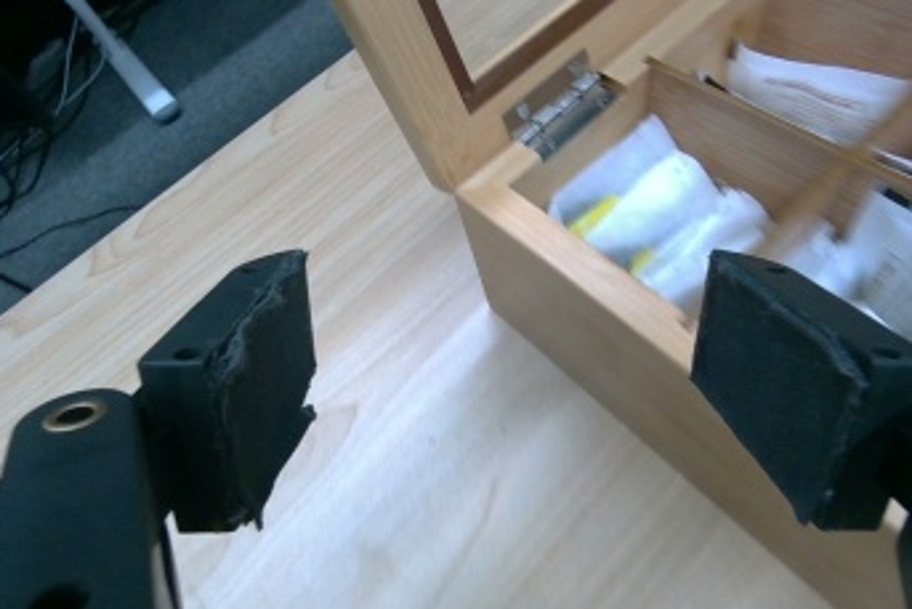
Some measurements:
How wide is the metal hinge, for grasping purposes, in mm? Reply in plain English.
The width of the metal hinge is 18 millimetres.
